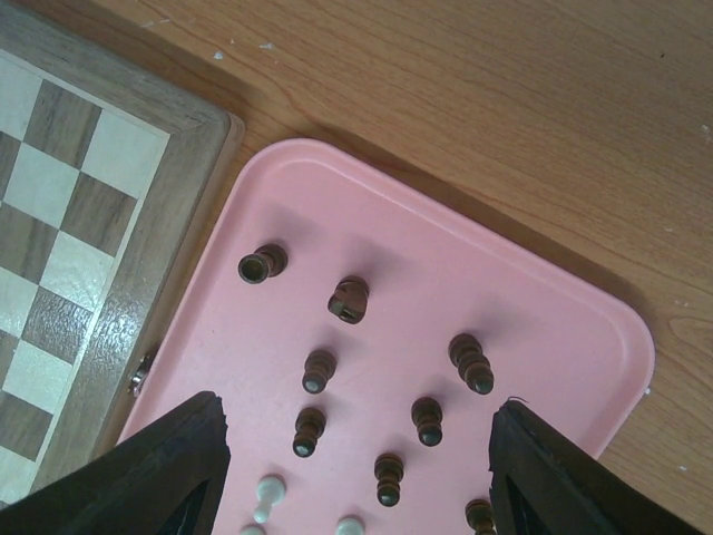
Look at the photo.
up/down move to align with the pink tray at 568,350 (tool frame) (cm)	down 6.1
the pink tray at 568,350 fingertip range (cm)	16.3
